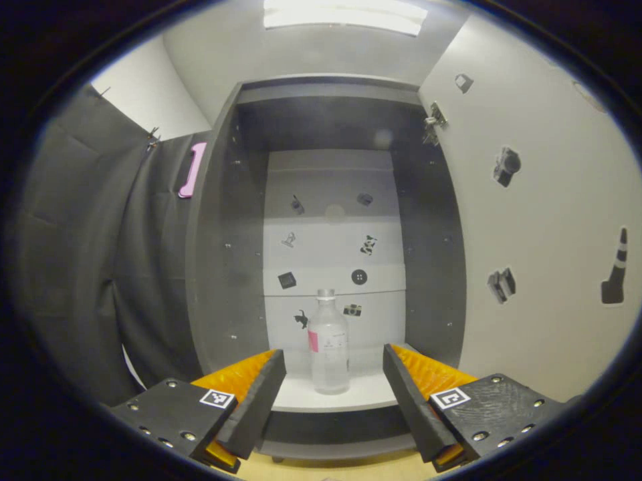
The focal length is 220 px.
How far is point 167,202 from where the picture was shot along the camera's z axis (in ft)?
0.66

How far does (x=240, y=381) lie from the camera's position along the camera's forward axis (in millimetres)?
77

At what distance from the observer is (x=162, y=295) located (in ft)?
0.58

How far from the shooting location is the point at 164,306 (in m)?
0.18

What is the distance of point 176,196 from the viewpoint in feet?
0.67

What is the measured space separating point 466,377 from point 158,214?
31.0 centimetres

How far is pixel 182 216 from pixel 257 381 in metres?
0.20

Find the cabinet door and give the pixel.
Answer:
[542, 221]

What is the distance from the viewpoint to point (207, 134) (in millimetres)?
229

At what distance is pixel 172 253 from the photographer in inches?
7.54

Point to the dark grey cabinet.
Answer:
(221,266)

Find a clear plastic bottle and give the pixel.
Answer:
(328, 335)

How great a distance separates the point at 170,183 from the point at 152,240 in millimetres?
82

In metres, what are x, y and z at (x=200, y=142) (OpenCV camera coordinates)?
(-0.163, -0.148, 0.224)

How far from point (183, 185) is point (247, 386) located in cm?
23.9

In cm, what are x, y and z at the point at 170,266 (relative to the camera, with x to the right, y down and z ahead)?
(-16.2, 3.0, 18.7)

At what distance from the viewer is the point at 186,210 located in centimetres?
20.4
